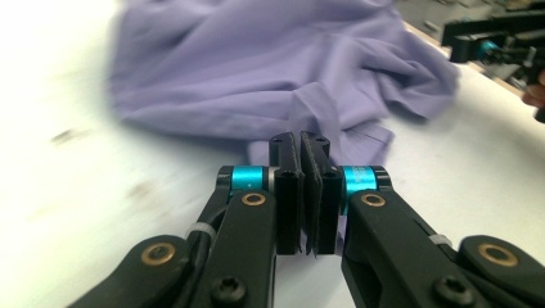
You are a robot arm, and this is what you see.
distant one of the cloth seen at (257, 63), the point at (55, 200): The cloth seen at (257, 63)
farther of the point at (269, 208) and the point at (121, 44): The point at (121, 44)
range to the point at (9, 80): 6.0 inches
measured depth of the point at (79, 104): 6.2 inches
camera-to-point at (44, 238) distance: 4.3 inches
